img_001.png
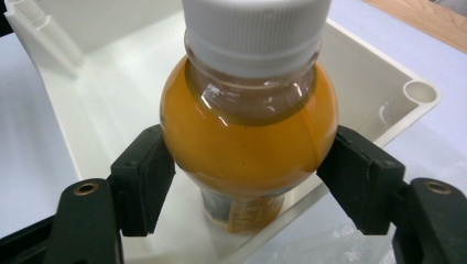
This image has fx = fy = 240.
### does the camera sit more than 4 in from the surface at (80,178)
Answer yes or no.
Yes.

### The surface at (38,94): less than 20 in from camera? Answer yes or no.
Yes.

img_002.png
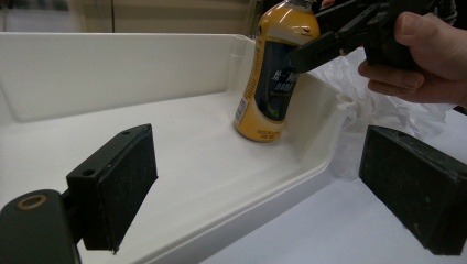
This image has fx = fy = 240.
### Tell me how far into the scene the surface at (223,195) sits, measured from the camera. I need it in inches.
8.3 in.

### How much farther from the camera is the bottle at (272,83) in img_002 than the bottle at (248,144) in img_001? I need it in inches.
7.0 in.

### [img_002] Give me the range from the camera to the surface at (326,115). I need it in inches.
9.4 in.

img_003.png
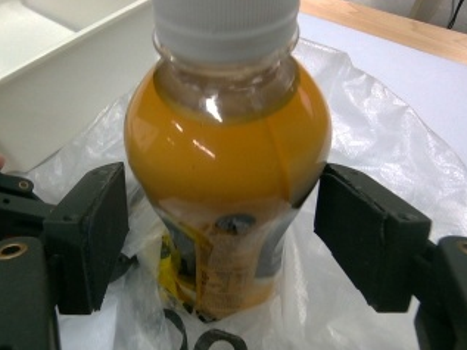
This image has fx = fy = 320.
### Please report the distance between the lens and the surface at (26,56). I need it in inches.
12.7 in.

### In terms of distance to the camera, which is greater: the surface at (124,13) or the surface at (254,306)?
The surface at (124,13).

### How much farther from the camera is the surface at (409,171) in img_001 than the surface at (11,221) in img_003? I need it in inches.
1.6 in.

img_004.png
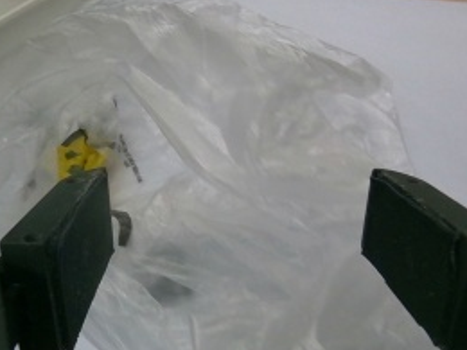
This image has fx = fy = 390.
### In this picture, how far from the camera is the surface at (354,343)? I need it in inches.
6.6 in.

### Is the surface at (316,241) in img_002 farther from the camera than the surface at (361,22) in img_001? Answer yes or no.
No.

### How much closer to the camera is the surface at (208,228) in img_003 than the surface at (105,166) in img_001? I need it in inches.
4.5 in.

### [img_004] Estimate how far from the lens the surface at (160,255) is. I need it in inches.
8.0 in.

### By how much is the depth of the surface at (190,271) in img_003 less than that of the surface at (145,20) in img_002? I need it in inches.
53.2 in.

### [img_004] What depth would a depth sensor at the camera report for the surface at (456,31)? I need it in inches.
12.3 in.

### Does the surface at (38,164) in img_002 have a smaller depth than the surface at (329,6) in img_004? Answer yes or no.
Yes.

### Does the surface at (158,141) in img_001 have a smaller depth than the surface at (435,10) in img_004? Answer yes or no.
Yes.

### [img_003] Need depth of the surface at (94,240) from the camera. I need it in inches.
2.8 in.

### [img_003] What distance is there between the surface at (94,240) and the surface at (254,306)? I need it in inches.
4.4 in.

